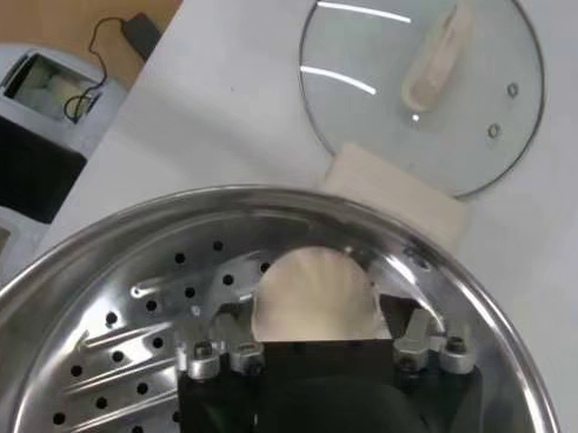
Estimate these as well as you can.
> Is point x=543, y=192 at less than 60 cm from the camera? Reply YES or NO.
YES.
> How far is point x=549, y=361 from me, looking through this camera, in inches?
15.8 in.
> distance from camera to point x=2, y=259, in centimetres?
88.3 cm.
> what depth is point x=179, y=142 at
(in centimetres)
40.4 cm.
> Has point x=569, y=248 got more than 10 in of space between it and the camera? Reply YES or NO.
YES.
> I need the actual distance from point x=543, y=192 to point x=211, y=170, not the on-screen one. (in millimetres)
368 mm.
